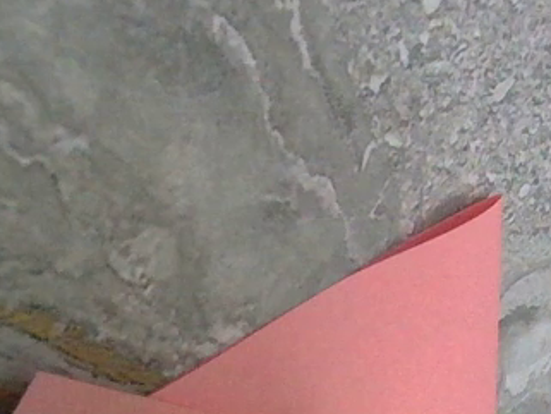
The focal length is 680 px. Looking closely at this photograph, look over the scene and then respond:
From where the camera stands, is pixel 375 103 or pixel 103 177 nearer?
pixel 103 177

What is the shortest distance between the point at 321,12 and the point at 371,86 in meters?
0.012

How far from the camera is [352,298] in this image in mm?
86

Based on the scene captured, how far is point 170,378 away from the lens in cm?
6.9

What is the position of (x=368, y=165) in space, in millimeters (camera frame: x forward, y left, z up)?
(84, -12, 5)

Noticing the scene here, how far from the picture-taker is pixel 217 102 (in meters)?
0.066

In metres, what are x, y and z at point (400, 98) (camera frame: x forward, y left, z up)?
(0.085, -0.016, 0.013)

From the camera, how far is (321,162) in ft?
0.256

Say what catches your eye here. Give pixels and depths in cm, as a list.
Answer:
- plane [388, 347]: 9.2 cm

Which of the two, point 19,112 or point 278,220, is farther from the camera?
point 278,220

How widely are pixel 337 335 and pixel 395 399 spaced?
18 mm

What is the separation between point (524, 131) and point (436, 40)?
0.030m

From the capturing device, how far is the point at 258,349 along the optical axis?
7.6 cm

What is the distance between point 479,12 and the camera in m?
0.093

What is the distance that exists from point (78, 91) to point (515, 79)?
71 mm

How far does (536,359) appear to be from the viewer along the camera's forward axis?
0.133m

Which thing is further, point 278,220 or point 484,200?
point 484,200

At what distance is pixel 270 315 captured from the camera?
0.077m
